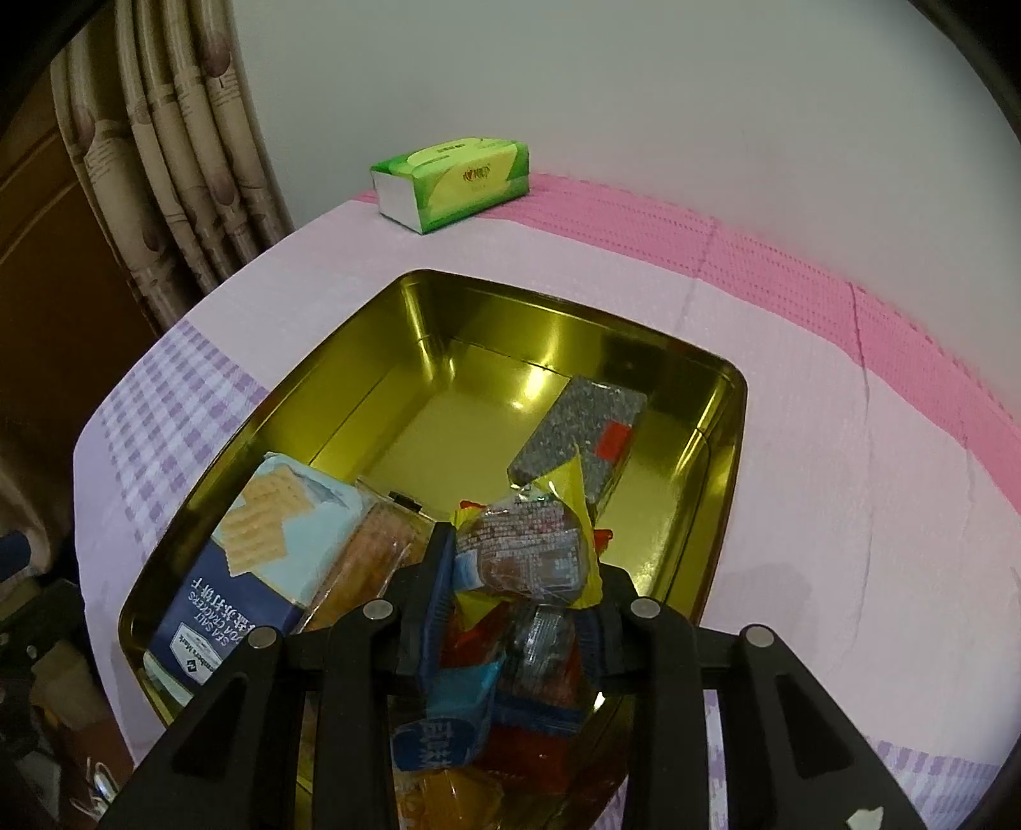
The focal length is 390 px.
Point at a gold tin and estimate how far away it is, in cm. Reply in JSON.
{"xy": [423, 396], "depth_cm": 19.8}
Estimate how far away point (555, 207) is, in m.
0.332
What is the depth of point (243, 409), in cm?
20.4
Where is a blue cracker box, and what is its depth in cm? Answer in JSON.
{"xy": [292, 514], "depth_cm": 12.6}
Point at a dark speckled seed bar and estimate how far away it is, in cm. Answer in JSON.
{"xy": [593, 416], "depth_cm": 15.3}
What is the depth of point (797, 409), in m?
0.183
